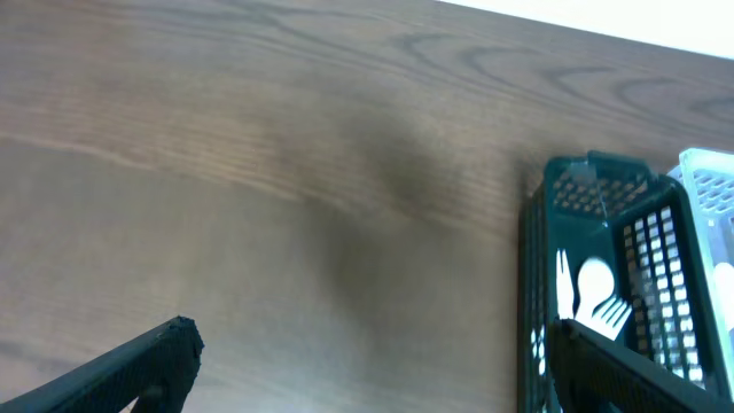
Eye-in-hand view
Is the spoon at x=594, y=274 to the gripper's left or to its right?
right

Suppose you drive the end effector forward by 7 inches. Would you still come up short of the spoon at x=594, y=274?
yep

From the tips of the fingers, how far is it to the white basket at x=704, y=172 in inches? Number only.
17.1

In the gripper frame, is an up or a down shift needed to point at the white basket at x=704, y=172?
down

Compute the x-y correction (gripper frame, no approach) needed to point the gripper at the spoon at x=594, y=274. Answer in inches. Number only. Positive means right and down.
8.8, 6.0

